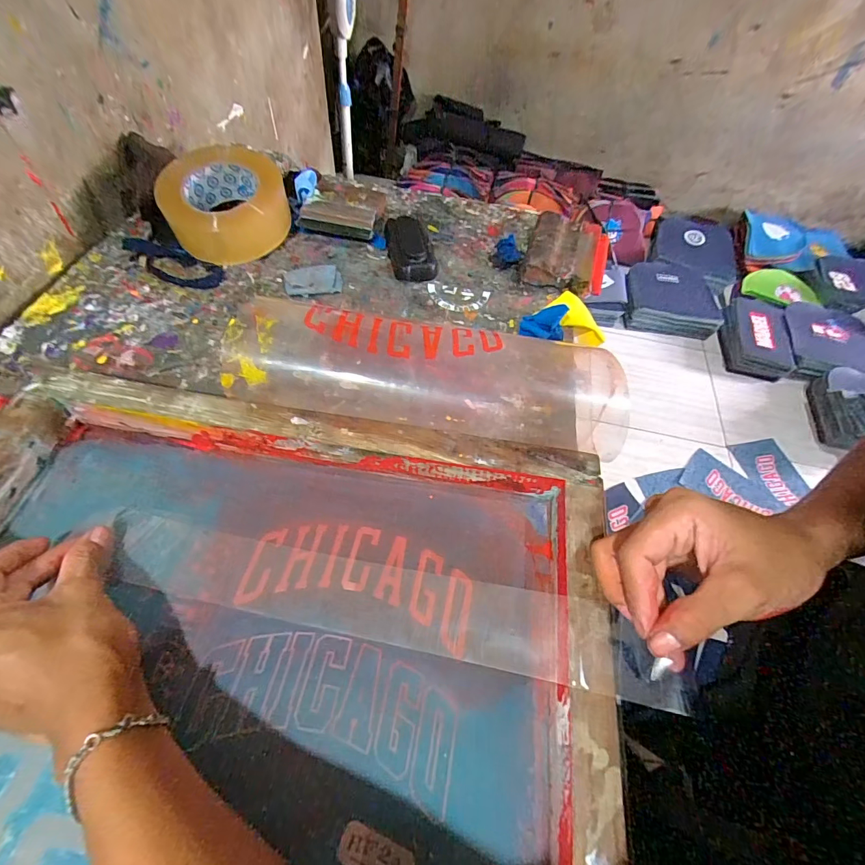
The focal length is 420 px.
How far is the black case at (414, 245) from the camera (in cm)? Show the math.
Edge pixels: (400, 215), (419, 283)
Real size ≈ 8.5 cm
Size in pixels = √((419 − 400)² + (283 − 215)²) = 71 px
Distance from the camera = focal length × real size ÷ size in pixels = 420 × 8.5 ÷ 71 = 50.3 cm
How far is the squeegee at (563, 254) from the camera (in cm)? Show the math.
Edge pixels: (527, 245), (606, 264)
Real size ≈ 10.3 cm
Size in pixels = √((606 − 527)² + (264 − 245)²) = 81 px
Distance from the camera = focal length × real size ÷ size in pixels = 420 × 10.3 ÷ 81 = 53.4 cm
